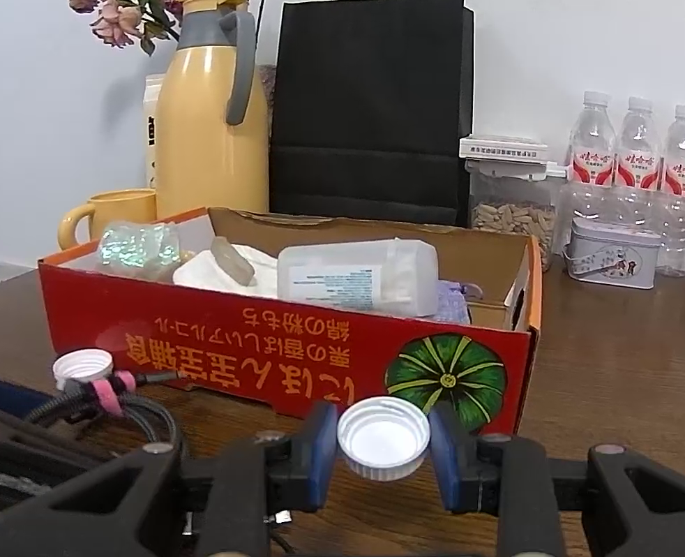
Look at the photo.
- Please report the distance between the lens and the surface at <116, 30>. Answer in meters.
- around 0.585 m
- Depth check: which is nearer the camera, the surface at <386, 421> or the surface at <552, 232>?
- the surface at <386, 421>
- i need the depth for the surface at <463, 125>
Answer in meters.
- around 0.586 m
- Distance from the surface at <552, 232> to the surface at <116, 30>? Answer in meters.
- around 0.607 m
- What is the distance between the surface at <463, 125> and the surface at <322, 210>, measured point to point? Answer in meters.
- around 0.208 m
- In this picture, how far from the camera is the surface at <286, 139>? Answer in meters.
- around 0.668 m
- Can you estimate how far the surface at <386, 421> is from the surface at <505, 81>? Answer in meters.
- around 0.635 m
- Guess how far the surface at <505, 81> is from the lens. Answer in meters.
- around 0.645 m
